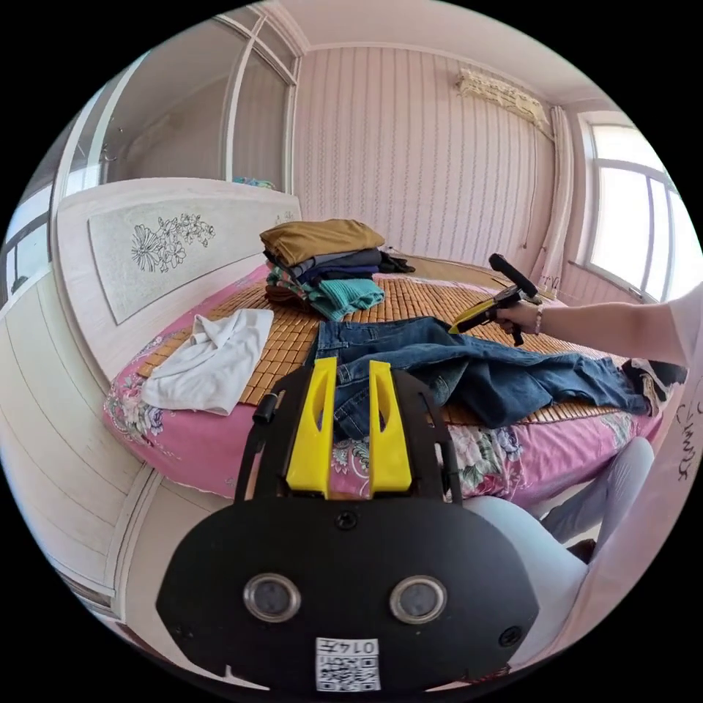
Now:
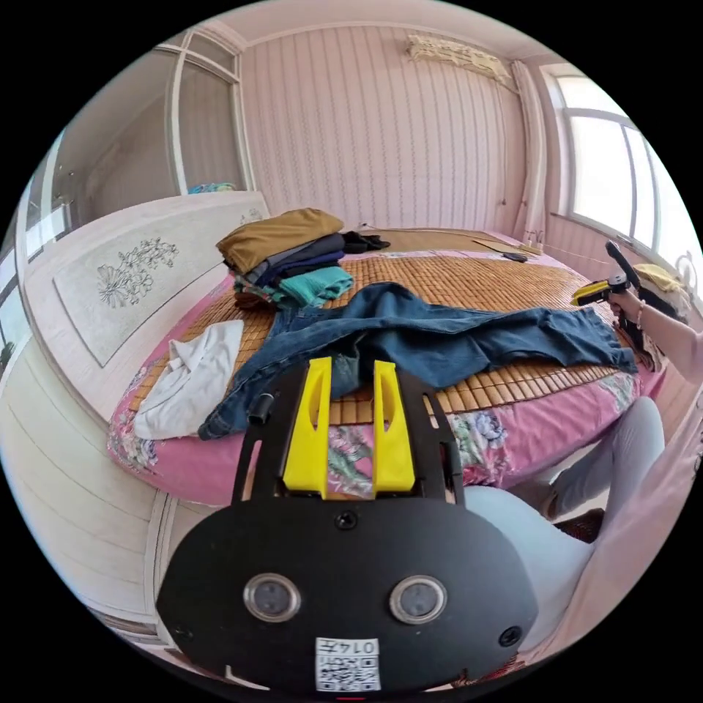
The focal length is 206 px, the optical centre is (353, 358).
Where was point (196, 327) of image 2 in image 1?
[221, 310]
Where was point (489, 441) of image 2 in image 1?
[508, 453]
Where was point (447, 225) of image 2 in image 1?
[468, 261]
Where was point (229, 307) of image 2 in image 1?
[257, 298]
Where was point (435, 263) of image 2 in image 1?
[457, 293]
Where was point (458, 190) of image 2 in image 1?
[484, 229]
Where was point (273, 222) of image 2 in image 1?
[319, 225]
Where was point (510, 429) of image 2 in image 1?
[525, 445]
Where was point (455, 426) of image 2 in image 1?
[480, 437]
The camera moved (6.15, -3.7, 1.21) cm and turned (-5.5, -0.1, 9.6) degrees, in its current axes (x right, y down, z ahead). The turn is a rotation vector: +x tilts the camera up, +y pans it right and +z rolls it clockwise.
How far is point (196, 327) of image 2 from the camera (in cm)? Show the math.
In image 1: (221, 310)
Lens distortion: too large to triangulate
Depth ~ 58.6 cm
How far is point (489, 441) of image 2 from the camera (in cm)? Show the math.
In image 1: (508, 453)
Lens distortion: too large to triangulate
Depth ~ 23.9 cm
